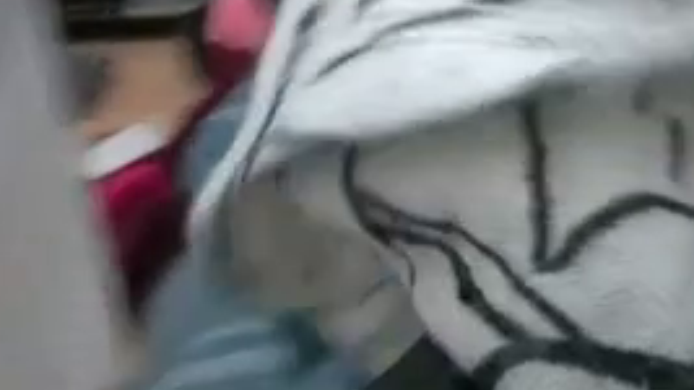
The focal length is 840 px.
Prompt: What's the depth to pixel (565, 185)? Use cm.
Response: 7.2 cm from the camera.

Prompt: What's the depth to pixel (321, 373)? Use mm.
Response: Estimated at 291 mm.

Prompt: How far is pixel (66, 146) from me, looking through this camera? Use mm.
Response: Its depth is about 285 mm.

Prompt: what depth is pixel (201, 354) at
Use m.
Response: The camera is 0.291 m from pixel (201, 354).

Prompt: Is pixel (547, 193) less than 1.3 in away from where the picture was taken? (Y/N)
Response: N

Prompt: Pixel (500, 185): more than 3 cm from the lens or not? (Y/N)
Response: Y

